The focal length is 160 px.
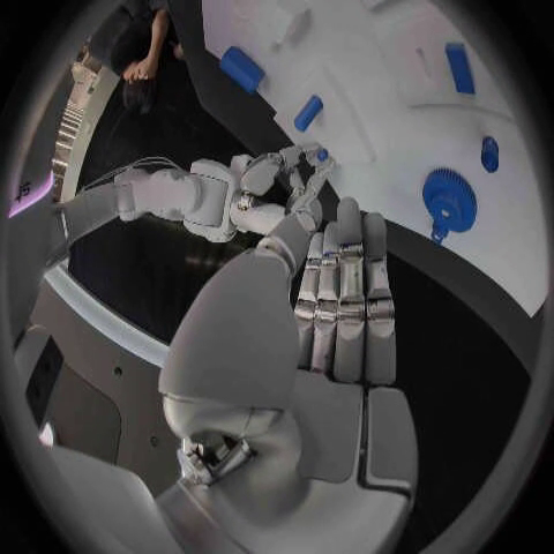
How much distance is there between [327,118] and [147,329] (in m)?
1.93

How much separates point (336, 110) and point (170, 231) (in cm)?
107.4

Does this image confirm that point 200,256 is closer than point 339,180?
No

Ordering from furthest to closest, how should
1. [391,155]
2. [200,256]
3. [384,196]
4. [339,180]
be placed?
1. [200,256]
2. [339,180]
3. [384,196]
4. [391,155]

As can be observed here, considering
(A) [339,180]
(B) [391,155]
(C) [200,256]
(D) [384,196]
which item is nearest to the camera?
(B) [391,155]

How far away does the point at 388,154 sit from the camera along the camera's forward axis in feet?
0.42

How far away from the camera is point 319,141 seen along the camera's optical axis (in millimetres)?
195

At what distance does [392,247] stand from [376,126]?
0.24 m

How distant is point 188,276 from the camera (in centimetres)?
103.8

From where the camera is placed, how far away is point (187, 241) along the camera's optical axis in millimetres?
918

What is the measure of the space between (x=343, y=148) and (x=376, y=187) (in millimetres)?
70

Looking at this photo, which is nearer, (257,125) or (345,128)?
(345,128)

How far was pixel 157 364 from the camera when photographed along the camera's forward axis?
3.854 ft

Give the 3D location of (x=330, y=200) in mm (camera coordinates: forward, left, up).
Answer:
(376, -131, 160)

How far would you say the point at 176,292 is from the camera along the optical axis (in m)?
1.08

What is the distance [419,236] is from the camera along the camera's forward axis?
0.610ft

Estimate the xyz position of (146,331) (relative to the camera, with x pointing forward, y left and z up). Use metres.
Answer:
(1.297, 1.428, -0.461)

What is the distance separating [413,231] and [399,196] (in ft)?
0.21

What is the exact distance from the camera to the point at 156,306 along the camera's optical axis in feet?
3.74

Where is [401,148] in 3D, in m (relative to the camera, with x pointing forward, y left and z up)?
(0.108, -0.120, 0.103)

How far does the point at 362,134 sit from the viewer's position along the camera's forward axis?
0.13 metres

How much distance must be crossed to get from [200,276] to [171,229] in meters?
0.34
